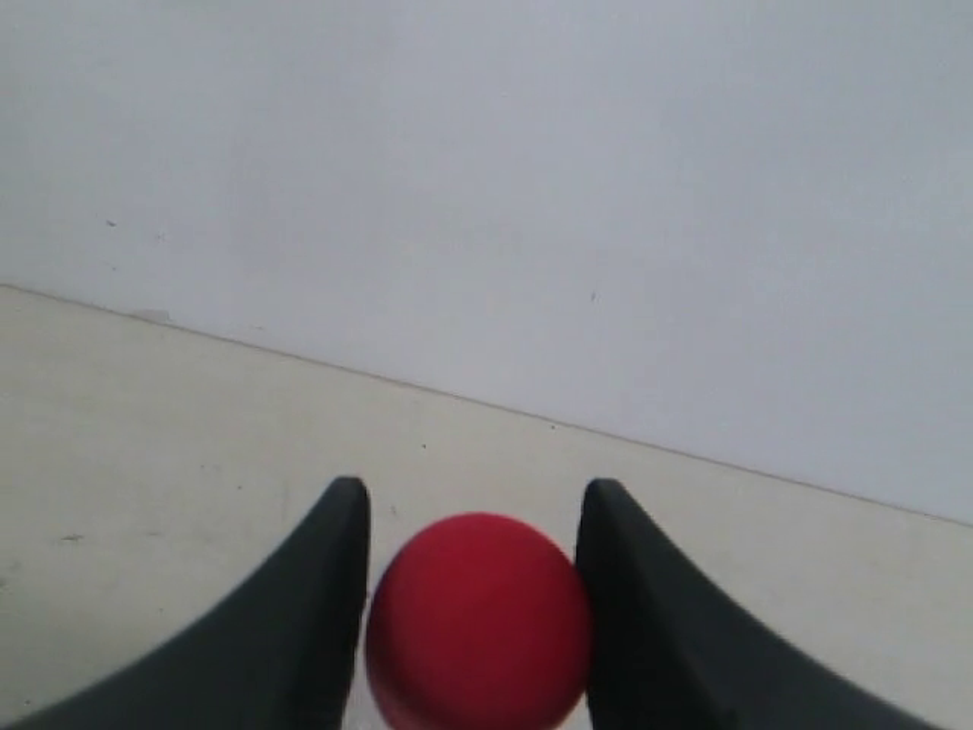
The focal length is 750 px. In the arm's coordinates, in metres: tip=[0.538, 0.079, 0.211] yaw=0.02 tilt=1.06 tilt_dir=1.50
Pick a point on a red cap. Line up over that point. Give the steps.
Red cap: at (479, 616)
Spot straight below the gripper: (481, 535)
Error right in the image ≈ -0.003 m
Error up in the image ≈ -0.017 m
Image right, in the arm's axes = (cos(yaw), sin(yaw)) = (cos(0.02), sin(0.02)) = (1.000, 0.020)
Image up, in the arm's axes = (-sin(yaw), cos(yaw)) = (-0.020, 1.000)
Move = error right · image right + error up · image up = -0.003 · (1.000, 0.020) + (-0.017) · (-0.020, 1.000) = (-0.003, -0.017) m
Target = tip + move = (0.538, 0.079) + (-0.003, -0.017) = (0.535, 0.062) m
Length of the move = √((-0.003)² + (-0.017)²) = 0.017 m
Lined up already (within 0.02 m)? 0.017 < 0.02, so yes
